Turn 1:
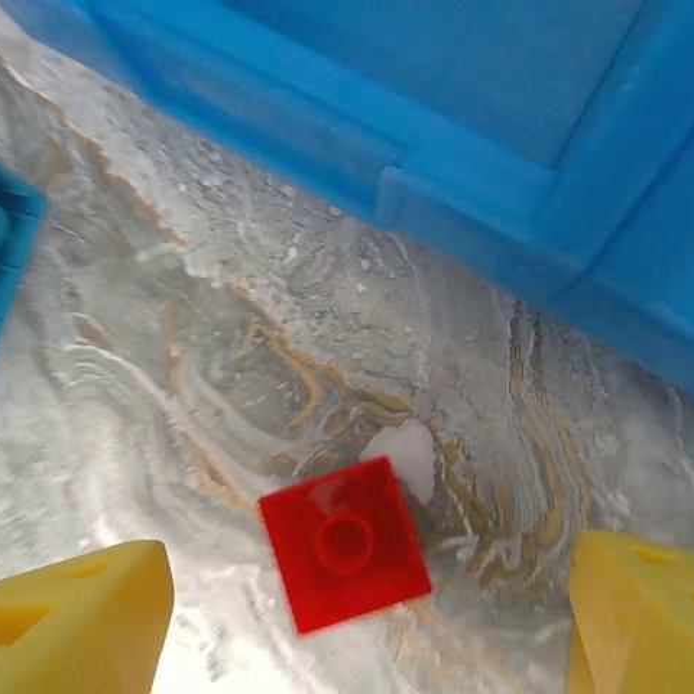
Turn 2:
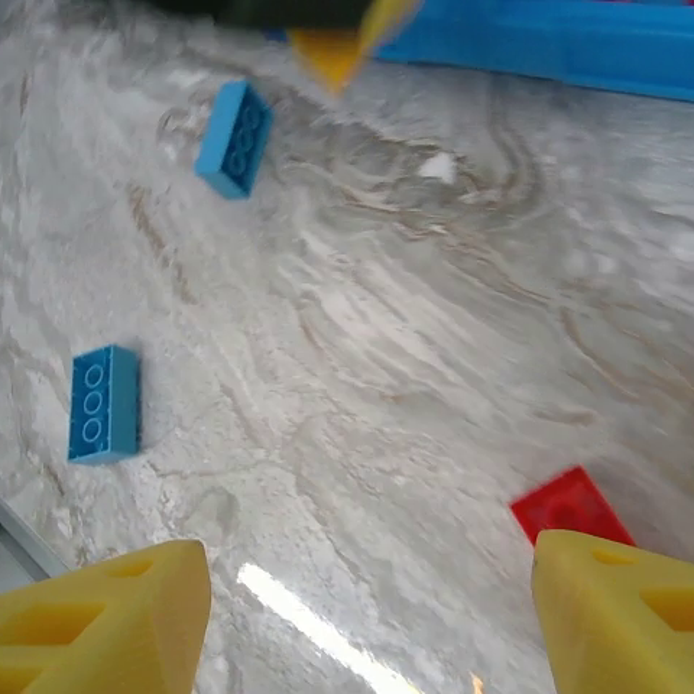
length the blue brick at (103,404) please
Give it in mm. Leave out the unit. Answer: 67
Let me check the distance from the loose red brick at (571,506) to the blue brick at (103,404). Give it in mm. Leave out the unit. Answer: 250
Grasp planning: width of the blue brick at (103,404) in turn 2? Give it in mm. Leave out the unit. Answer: 39
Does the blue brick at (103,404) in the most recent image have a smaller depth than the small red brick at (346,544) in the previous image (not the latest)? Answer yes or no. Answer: no
